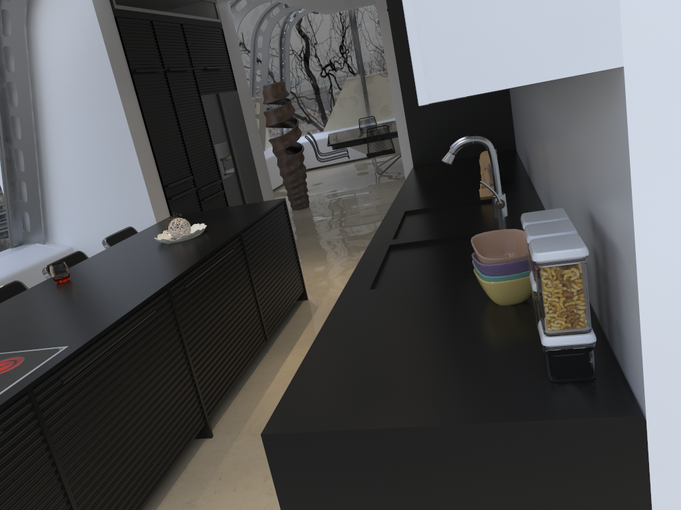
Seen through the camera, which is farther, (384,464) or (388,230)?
(388,230)

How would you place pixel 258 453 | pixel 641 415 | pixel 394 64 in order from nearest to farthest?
pixel 641 415 < pixel 258 453 < pixel 394 64

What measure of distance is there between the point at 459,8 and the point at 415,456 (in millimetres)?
911

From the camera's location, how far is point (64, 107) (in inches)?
207

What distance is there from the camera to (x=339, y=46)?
483 inches

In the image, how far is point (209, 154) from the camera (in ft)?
21.4

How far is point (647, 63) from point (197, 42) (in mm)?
6341

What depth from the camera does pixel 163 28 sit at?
590 centimetres

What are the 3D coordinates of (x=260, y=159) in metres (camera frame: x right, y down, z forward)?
(-1.07, -1.28, 7.90)

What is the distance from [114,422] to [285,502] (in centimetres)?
120

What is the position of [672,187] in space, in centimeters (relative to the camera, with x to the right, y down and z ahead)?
(58, -12, 103)

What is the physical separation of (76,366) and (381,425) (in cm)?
137

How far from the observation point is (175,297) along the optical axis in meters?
2.88

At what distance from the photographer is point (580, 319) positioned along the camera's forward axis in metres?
1.26

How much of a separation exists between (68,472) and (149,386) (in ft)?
1.86

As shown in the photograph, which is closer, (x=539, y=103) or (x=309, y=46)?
(x=539, y=103)

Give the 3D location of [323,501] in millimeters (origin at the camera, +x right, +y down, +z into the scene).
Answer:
(-40, 579, 1385)

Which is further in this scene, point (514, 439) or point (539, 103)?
point (539, 103)

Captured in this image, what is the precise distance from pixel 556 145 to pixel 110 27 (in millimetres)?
4398

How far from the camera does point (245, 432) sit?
9.94 feet

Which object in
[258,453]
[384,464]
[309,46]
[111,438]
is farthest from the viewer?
[309,46]

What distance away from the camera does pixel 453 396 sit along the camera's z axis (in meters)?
1.36

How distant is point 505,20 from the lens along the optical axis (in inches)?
39.1
